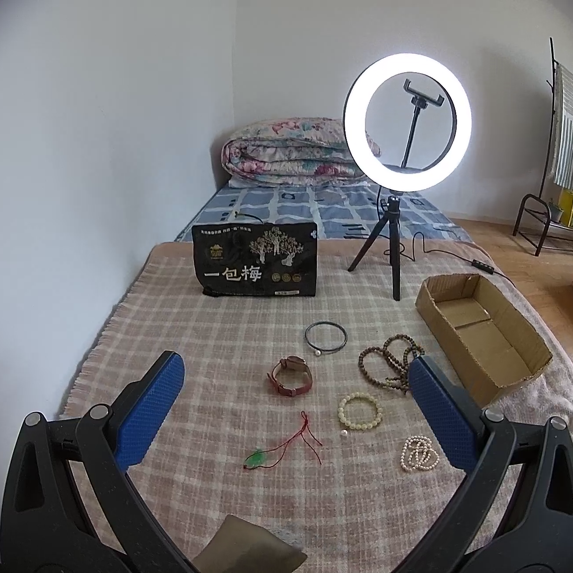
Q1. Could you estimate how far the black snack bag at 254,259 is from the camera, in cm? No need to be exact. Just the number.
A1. 51

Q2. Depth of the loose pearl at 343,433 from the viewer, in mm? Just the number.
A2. 296

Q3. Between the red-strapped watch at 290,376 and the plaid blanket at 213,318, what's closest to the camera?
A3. red-strapped watch

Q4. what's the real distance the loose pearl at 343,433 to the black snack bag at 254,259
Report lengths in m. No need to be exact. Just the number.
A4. 0.34

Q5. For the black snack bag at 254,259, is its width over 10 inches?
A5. No

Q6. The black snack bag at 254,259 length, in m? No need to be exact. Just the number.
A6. 0.24

